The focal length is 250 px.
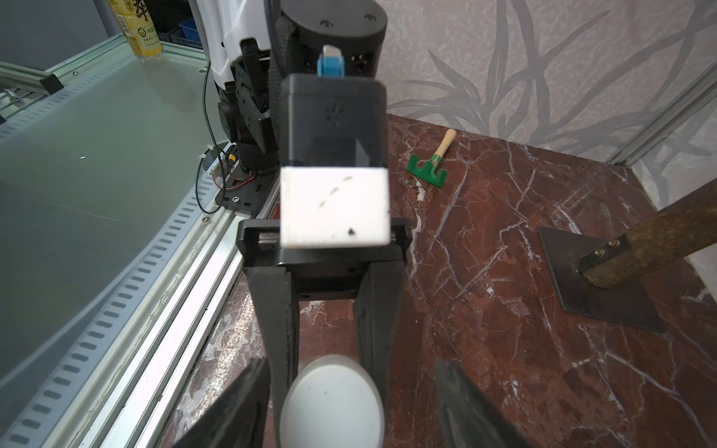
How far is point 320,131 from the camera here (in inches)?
2.75

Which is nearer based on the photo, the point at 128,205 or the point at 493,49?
the point at 128,205

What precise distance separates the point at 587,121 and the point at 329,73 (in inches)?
29.69

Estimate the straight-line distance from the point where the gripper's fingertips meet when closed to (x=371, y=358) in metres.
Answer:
0.037

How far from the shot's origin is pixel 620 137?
580 mm

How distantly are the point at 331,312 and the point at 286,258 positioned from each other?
213mm

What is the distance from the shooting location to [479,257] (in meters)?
0.395

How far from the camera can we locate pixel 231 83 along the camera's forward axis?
1.059 feet

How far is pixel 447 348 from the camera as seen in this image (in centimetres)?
31.5

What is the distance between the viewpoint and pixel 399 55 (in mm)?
571

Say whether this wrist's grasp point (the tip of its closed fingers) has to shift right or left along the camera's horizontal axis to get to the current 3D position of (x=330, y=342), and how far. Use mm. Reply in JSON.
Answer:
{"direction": "left", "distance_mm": 25}

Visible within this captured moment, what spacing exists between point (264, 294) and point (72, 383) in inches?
12.05

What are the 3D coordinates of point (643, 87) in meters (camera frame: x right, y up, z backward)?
(0.592, 0.260, -0.509)

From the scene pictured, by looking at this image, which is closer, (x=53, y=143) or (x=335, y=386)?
(x=335, y=386)

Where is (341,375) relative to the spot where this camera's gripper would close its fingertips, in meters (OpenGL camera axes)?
(-0.004, -0.006, -0.008)

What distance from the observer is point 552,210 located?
0.468m

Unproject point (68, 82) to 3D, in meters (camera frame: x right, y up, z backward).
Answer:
(-0.607, 0.289, -0.543)

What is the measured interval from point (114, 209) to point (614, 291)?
2.504 ft

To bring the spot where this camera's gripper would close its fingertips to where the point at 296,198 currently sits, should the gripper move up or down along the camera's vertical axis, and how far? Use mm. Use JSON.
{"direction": "up", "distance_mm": 58}

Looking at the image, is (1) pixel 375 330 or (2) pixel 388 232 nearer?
(2) pixel 388 232

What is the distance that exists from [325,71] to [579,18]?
2.113 feet

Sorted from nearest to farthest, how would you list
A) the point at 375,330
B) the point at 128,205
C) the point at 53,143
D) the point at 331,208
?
the point at 331,208 < the point at 375,330 < the point at 128,205 < the point at 53,143

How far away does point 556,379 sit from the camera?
1.008 feet

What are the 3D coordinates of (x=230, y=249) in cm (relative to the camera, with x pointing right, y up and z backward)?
(-17.1, -3.1, -36.2)

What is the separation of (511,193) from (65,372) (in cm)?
67.9

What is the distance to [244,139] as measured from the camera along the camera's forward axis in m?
0.381

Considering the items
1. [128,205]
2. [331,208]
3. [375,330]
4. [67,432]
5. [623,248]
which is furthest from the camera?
[128,205]
